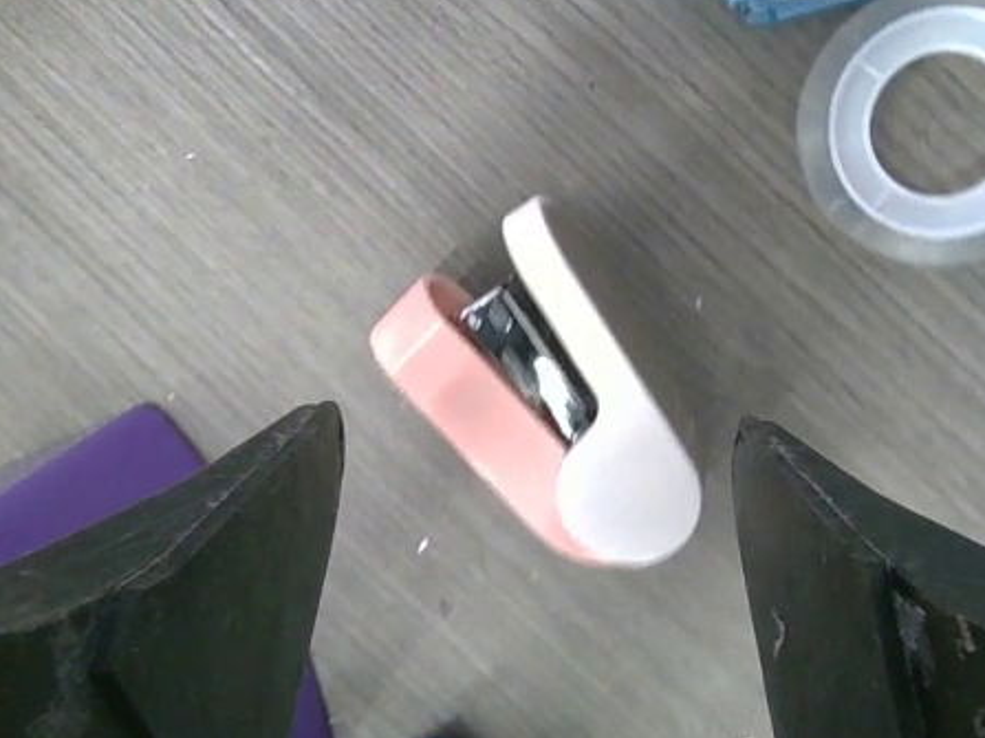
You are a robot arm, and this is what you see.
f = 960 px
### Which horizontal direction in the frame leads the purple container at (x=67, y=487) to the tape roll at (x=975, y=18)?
right

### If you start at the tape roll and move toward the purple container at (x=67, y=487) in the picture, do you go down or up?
down

